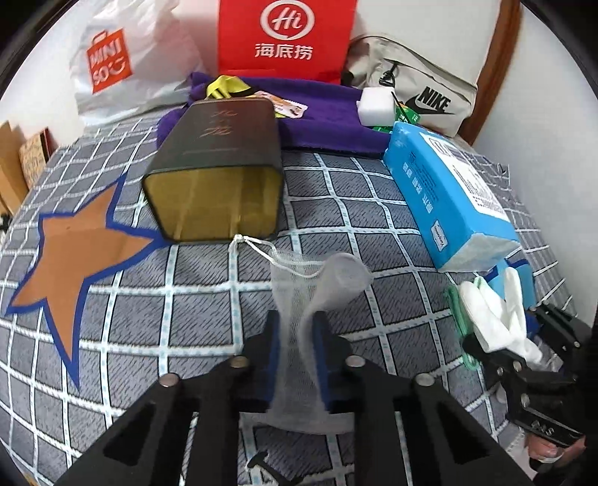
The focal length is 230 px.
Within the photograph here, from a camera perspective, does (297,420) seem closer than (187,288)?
Yes

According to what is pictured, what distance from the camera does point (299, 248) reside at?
0.508ft

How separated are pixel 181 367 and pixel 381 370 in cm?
9.7

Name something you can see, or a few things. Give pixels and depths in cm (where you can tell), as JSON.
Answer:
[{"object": "grey checked bed cover", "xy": [374, 232], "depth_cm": 17.6}, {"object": "string", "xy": [255, 244]}]

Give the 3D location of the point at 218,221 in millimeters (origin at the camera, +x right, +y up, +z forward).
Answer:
(-48, 23, 135)

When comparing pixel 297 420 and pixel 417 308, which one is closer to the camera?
pixel 297 420

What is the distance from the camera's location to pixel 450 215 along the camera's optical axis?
141mm

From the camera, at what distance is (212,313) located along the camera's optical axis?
0.400 feet

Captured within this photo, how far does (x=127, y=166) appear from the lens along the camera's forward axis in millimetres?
186

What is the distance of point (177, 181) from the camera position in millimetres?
103

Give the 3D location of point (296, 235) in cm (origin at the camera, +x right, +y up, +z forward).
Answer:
(0.1, 1.7, 16.1)

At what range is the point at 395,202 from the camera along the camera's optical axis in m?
0.206

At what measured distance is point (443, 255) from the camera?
0.152 metres

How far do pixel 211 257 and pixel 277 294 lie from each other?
50mm

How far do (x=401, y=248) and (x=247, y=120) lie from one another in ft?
0.490

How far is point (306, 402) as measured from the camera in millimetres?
103

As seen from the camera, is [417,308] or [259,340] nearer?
[259,340]

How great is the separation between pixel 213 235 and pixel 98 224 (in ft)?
0.375
